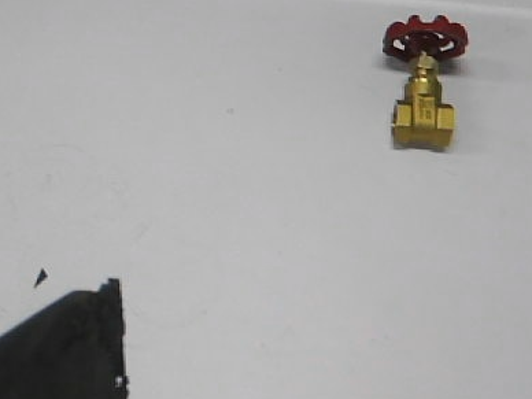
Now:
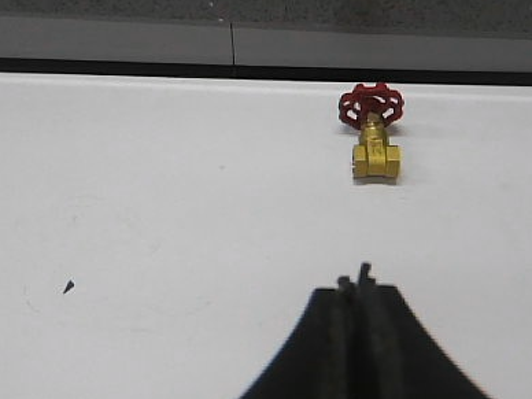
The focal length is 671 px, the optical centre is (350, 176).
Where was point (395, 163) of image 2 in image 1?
[446, 132]
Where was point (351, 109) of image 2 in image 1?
[399, 39]
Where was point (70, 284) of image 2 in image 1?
[42, 274]
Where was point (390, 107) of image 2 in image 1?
[449, 41]
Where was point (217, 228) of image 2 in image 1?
[220, 204]
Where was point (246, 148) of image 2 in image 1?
[262, 83]
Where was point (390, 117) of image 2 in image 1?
[447, 51]
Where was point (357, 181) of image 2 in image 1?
[396, 145]
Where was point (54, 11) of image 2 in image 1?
out of view
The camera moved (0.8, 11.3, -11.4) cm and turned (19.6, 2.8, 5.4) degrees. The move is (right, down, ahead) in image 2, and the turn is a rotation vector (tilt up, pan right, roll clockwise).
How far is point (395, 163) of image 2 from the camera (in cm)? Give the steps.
Same point in image 1: (446, 132)
Lens distortion: small
With the camera's turn undone = (446, 132) rotated by (-19.6, -2.8, -5.4) degrees = (422, 358)
Parallax in y = 358 − 163 = 195 px
Pixels from centre = 358 − 176 = 182 px
Depth = (focal length × move down − pixels from centre × move ahead) ÷ parallax = (671 × 11.3 − 182 × (-11.4)) ÷ 195 = (7582.3 − (-2074.8)) ÷ 195 = 9657.1 ÷ 195 = 49.5 cm
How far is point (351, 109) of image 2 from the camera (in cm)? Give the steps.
Same point in image 1: (399, 39)
Lens distortion: small
With the camera's turn undone = (399, 39) rotated by (-19.6, -2.8, -5.4) degrees = (363, 268)
Parallax in y = 268 − 109 = 159 px
Pixels from centre = 268 − 176 = 92 px
Depth = (focal length × move down − pixels from centre × move ahead) ÷ parallax = (671 × 11.3 − 92 × (-11.4)) ÷ 159 = (7582.3 − (-1048.8)) ÷ 159 = 8631.1 ÷ 159 = 54.3 cm
